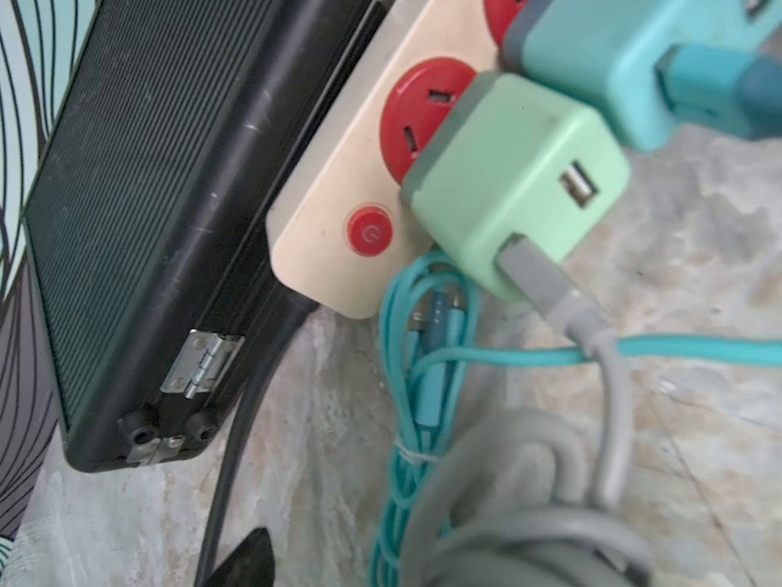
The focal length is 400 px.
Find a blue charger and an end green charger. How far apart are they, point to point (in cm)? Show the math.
Blue charger: pixel (653, 34), depth: about 7.6 cm
End green charger: pixel (517, 179), depth: about 8.6 cm
Difference in the image plane: about 3.2 cm
Depth difference = 8.6 - 7.6 = 1.0 cm
Straight-line distance = sqrt(difference in the image plane^2 + depth difference^2) = sqrt(3.2^2 + 1.0^2) = 3.4 cm
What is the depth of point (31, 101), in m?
0.28
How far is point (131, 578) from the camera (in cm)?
25.0
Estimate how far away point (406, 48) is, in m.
0.11
